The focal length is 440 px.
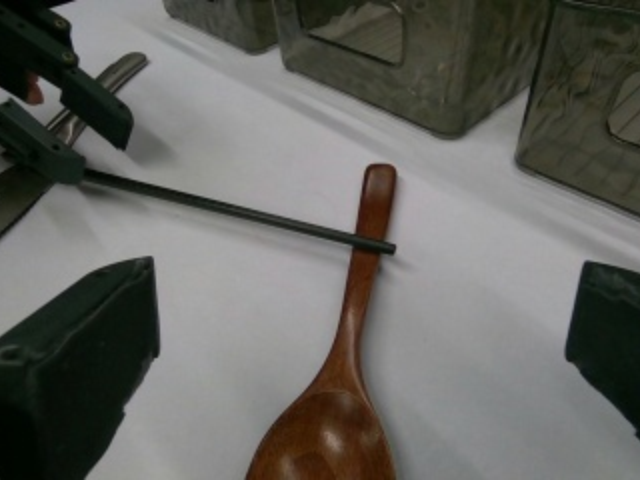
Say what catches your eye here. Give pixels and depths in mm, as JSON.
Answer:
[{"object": "brown wooden spoon", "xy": [345, 383], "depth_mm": 133}]

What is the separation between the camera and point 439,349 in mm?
151

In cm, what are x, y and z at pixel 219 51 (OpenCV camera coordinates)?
(-8.1, -15.1, 34.5)

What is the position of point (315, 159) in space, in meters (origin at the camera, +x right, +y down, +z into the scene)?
(-0.003, -0.043, 0.233)

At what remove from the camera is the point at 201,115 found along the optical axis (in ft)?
0.919

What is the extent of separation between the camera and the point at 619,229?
177mm

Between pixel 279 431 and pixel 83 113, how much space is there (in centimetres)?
20.3

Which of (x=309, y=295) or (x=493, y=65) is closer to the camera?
(x=309, y=295)

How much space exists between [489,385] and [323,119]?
0.176 meters

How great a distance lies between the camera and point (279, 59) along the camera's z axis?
32.2cm

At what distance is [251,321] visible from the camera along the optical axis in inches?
6.60

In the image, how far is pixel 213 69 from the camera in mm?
324

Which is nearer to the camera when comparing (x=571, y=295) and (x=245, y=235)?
(x=571, y=295)

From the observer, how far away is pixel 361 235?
185mm

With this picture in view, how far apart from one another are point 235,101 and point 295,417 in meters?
0.221

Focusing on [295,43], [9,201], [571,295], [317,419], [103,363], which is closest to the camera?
[103,363]

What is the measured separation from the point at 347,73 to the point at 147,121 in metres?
0.133

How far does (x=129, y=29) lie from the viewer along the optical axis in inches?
15.86
